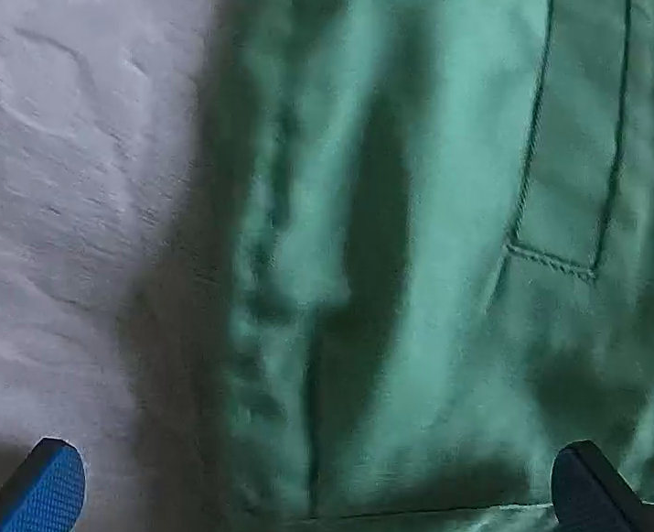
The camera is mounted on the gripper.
The green shirt at (586, 115) lies at a distance from point (378, 268) of about 6.7 centimeters.
In this image, the depth of point (188, 194) is roughly 11.8 centimeters.
The real-world distance between point (541, 517) and point (581, 48) is approximately 11.8 centimeters.
From where the picture was taken, the green shirt at (586, 115) is about 12.4 centimeters away.
